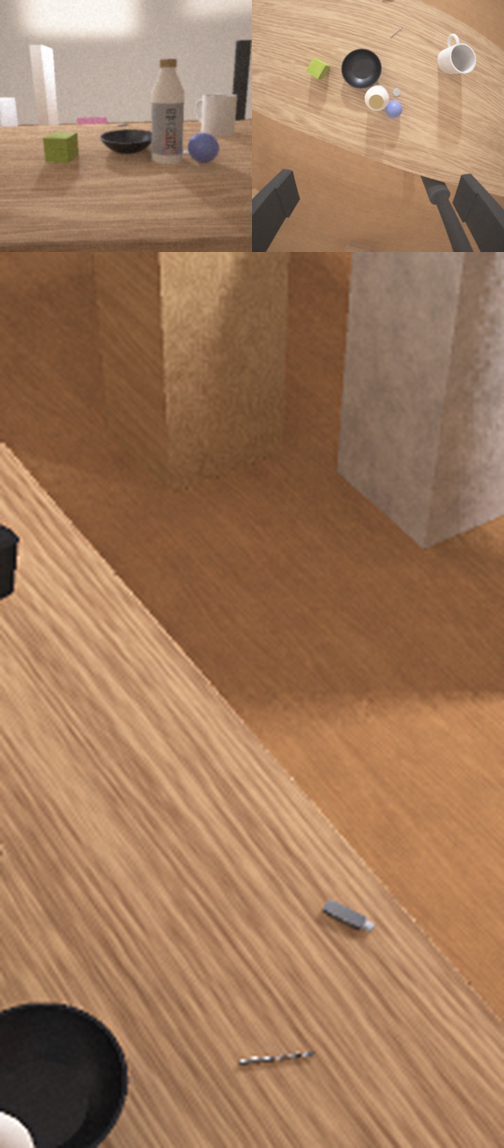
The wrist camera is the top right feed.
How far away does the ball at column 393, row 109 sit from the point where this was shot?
45.4 centimetres

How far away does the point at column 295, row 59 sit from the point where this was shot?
46.4 centimetres

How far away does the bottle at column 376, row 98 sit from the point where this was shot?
32.2 centimetres

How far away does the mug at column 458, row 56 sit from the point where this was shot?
45.0 centimetres

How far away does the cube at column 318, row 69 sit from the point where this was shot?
43.0 centimetres

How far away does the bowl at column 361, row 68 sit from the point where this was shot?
46.9 centimetres

